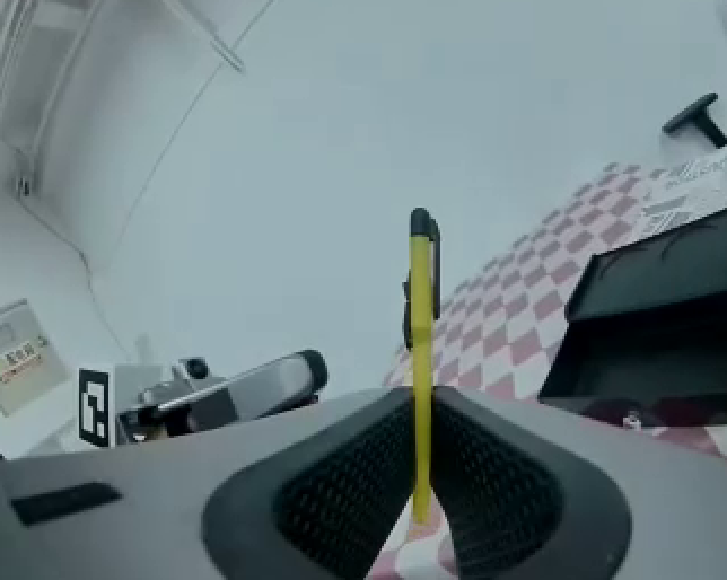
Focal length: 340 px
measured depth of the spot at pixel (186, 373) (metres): 0.25
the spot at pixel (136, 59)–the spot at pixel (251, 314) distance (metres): 1.43
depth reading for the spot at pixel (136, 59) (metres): 1.38
